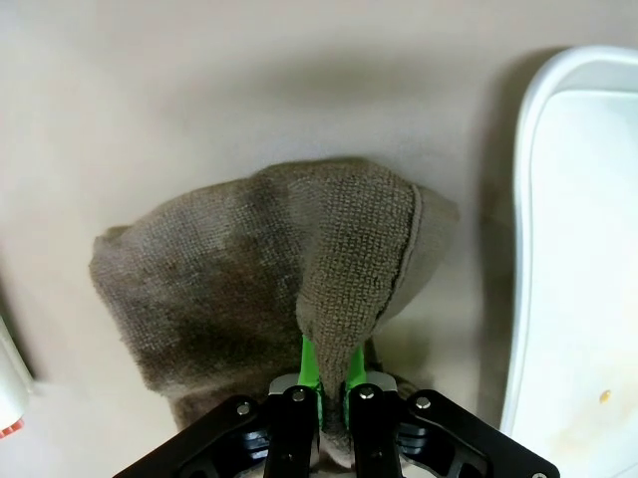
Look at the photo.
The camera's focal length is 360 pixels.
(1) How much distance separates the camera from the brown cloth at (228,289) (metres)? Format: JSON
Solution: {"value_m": 0.143}
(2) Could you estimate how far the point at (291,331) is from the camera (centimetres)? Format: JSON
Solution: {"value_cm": 15.0}
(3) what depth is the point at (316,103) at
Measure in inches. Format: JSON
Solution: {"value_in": 5.1}
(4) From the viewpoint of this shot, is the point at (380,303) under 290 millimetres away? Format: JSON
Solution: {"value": true}
